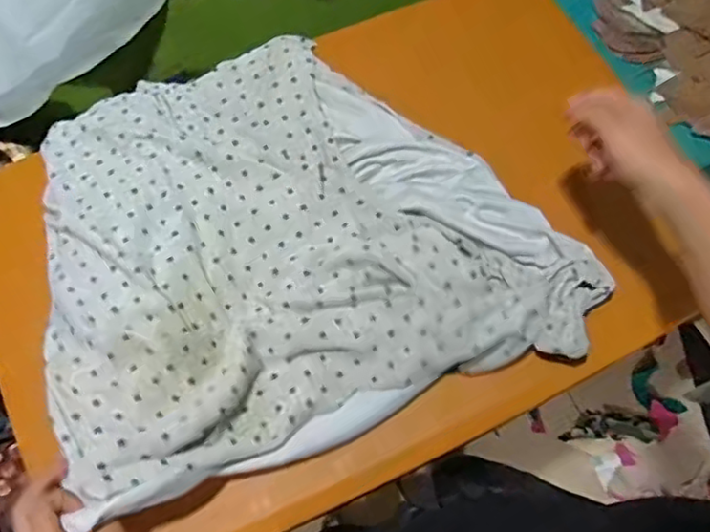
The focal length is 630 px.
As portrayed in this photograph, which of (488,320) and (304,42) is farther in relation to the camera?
(304,42)

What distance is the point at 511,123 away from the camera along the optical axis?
725 mm

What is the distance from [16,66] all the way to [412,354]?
61.0 centimetres

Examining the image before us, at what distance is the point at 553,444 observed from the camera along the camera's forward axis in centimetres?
131.2

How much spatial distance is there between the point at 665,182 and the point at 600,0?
556 millimetres

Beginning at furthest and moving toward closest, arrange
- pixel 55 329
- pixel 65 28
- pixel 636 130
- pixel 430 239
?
1. pixel 65 28
2. pixel 430 239
3. pixel 55 329
4. pixel 636 130

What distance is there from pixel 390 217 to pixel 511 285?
13.7cm

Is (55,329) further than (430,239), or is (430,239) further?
(430,239)

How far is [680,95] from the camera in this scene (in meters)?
0.856

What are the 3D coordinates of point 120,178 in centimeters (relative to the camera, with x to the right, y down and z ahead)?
(-24.1, -9.0, 63.6)

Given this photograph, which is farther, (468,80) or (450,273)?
(468,80)

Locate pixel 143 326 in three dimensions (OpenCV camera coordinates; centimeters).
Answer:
(-18.7, 5.3, 54.9)

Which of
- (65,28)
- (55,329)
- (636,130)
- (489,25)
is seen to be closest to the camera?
(636,130)

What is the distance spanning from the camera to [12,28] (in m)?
0.731

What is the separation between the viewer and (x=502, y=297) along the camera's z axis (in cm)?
59.0

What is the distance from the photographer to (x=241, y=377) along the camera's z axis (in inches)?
21.48

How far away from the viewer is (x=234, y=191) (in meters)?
0.639

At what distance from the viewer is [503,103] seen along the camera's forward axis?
722 mm

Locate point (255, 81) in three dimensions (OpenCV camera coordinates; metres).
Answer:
(-0.115, -0.212, 0.718)

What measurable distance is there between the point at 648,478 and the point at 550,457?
0.642ft

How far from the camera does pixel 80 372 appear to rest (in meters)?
0.525

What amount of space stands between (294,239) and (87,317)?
20.6cm

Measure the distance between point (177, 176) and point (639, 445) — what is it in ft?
3.670
